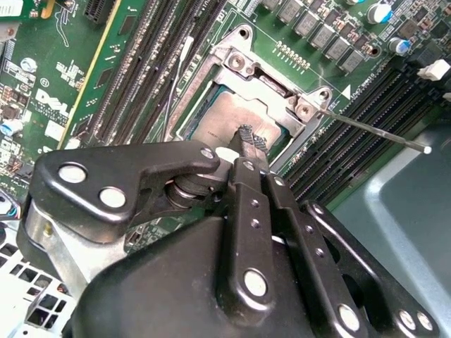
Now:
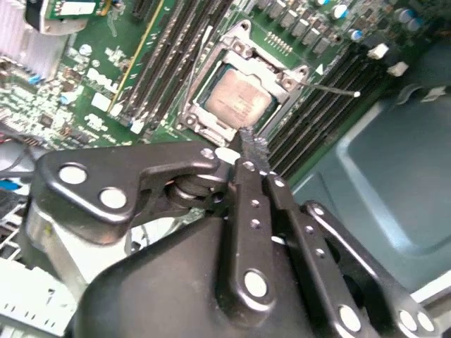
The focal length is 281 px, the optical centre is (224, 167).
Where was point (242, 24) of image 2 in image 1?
[240, 30]
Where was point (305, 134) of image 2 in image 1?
[323, 173]
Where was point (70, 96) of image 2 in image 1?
[15, 125]
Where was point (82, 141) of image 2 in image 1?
hidden
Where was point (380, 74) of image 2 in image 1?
[432, 100]
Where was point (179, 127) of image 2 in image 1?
hidden
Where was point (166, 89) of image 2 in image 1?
[140, 116]
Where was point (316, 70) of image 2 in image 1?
[342, 93]
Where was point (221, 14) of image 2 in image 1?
[212, 16]
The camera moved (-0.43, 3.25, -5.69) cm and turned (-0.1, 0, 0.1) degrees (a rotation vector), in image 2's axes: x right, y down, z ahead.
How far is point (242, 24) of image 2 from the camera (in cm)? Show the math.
In image 1: (240, 30)
Lens distortion: small
Corrected for the turn = (240, 30) rotated by (0.1, 0, -0.1) degrees = (240, 29)
Parallax in y = 29 - 24 = 5 px, too small to triangulate
Estimated depth: about 20.1 cm
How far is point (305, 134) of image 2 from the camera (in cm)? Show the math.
In image 1: (323, 173)
Lens distortion: small
Corrected for the turn = (323, 173) rotated by (0.1, 0, -0.1) degrees = (323, 172)
Parallax in y = 172 - 134 = 38 px
Pixels from centre = 172 - 167 = 5 px
Depth = (focal length * move down - pixels from centre * move ahead) / parallax = (281 * 3.25 - 5 * (-5.69)) / 38 = (913.25 - (-28.45)) / 38 = 941.7 / 38 = 24.8 cm
